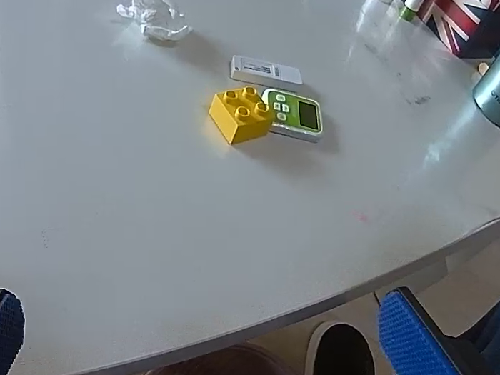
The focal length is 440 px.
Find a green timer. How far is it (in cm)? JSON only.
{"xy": [297, 114], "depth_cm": 31.6}
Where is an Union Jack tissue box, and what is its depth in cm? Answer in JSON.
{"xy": [472, 14], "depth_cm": 42.3}
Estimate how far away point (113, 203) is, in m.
0.249
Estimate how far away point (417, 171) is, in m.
0.324
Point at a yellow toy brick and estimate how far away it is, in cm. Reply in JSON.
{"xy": [238, 111], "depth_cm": 28.2}
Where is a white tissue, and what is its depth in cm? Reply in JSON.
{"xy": [151, 8], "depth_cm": 32.6}
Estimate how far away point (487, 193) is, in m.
0.332
